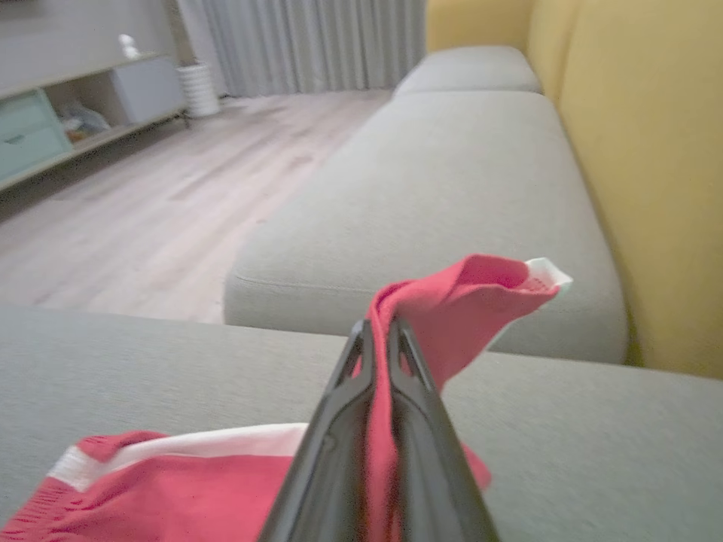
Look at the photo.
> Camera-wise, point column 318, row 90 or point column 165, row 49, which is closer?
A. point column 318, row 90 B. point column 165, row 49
B
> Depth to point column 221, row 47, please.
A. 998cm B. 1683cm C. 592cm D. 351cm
D
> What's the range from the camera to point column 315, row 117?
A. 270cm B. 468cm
A
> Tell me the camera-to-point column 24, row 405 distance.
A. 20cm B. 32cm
B
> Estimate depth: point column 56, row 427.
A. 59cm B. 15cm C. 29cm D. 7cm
C
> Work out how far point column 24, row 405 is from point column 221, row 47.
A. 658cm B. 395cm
B
